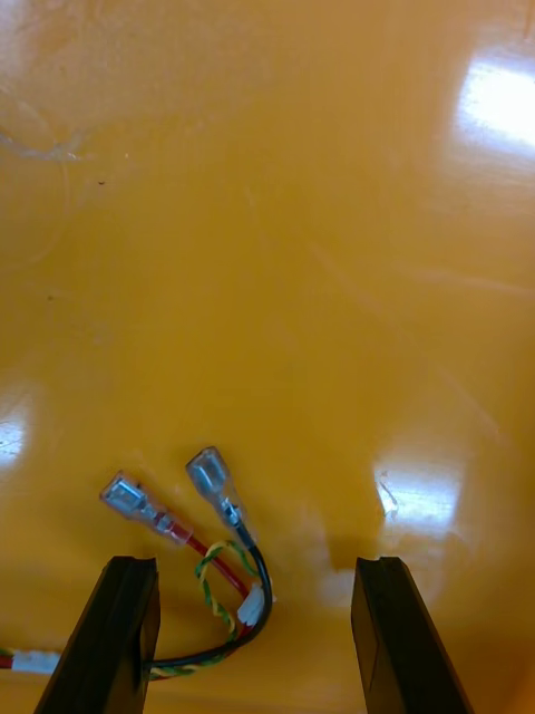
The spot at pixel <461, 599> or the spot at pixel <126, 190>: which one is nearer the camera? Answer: The spot at pixel <126, 190>.
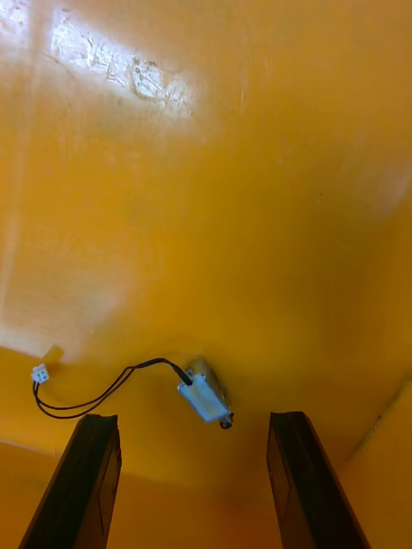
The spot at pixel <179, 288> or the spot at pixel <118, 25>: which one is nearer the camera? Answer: The spot at pixel <118, 25>.
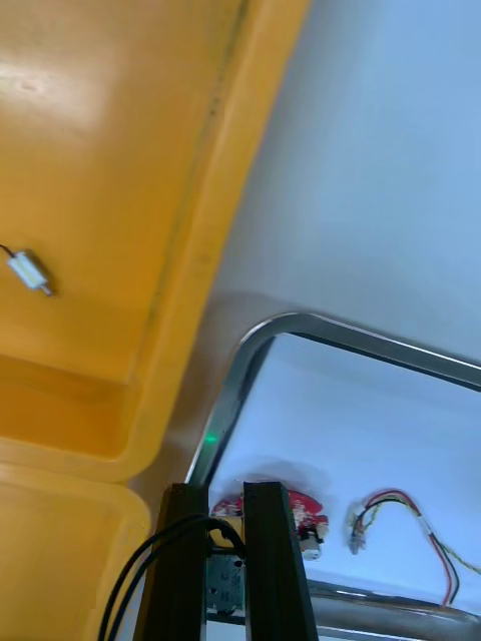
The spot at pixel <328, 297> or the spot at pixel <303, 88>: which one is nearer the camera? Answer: The spot at pixel <303, 88>.
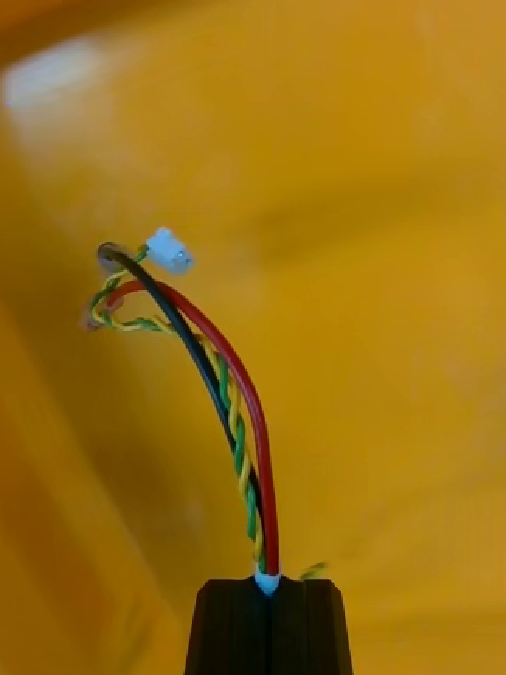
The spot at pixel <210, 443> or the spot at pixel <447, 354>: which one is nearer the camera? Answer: The spot at pixel <447, 354>.
